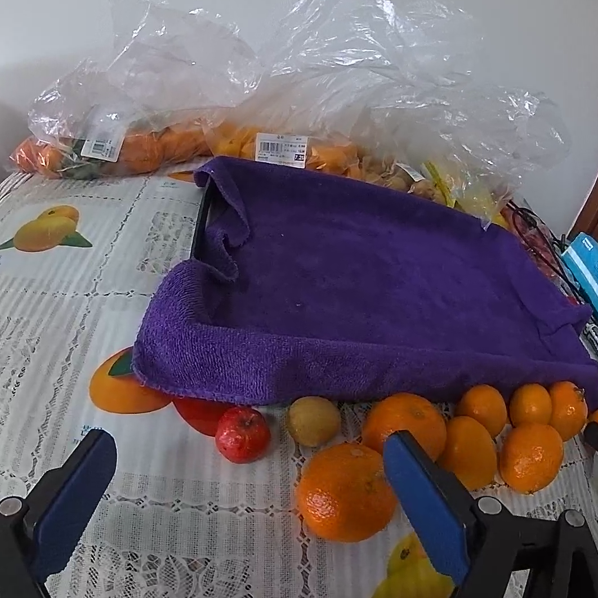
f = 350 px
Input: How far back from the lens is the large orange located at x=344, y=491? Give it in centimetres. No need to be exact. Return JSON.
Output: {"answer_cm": 12}
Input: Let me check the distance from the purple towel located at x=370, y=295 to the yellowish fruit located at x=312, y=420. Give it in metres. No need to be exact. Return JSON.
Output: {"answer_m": 0.12}
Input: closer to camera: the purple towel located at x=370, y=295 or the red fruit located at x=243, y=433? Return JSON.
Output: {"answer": "red fruit"}
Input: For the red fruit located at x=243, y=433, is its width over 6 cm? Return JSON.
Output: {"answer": false}
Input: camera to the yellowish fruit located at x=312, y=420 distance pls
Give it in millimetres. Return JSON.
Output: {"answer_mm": 147}
